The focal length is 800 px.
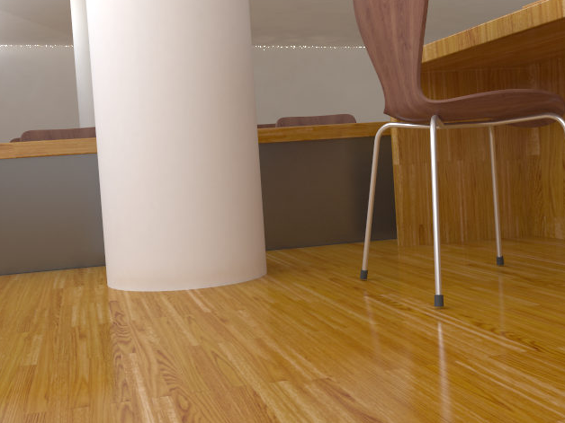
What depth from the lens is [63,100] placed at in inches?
510

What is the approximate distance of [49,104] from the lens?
1290 centimetres

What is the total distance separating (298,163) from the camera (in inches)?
106

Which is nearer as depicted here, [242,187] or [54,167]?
[242,187]

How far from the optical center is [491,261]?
2088mm

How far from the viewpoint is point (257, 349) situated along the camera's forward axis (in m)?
1.28

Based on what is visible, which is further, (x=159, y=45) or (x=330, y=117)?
(x=330, y=117)

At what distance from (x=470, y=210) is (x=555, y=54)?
57 cm

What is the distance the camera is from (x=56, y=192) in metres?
2.51

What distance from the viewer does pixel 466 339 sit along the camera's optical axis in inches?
49.8

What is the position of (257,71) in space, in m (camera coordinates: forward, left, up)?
(13.73, 0.43, 2.43)

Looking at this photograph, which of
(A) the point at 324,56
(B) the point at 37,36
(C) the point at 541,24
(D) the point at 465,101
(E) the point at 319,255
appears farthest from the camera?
(A) the point at 324,56

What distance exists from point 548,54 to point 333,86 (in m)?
11.9

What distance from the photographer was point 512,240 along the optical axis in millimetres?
2530

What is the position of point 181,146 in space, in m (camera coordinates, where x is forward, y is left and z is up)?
(1.92, 0.25, 0.16)

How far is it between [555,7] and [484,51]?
464mm

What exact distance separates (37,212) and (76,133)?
97cm

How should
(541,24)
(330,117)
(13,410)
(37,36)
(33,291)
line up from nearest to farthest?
(13,410), (541,24), (33,291), (330,117), (37,36)

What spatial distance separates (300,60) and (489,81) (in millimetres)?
11546

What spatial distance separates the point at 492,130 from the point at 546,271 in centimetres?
35

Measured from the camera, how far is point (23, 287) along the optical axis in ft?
7.09

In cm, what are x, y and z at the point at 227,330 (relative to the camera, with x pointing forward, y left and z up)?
(145, 10, -21)

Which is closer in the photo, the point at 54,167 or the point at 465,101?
the point at 465,101
